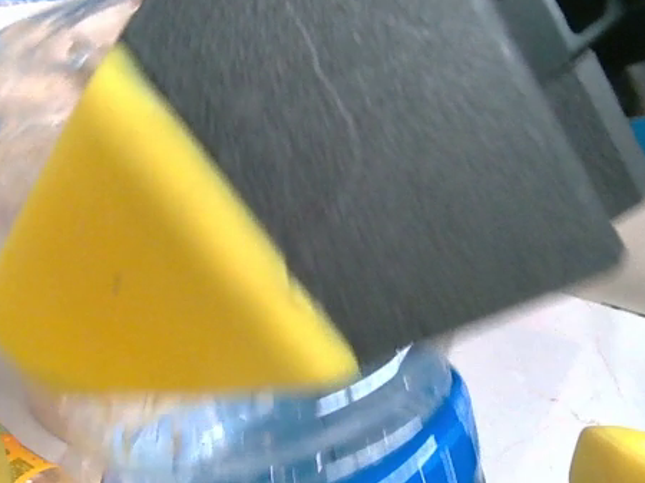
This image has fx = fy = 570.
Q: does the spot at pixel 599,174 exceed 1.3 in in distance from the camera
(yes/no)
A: yes
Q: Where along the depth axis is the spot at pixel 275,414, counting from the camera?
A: Around 8.3 cm.
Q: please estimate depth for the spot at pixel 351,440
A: About 8.5 cm.
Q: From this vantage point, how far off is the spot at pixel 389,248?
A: Approximately 5.9 cm.
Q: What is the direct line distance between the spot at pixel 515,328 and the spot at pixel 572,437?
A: ~14.1 cm
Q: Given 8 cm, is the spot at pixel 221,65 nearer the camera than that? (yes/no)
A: yes
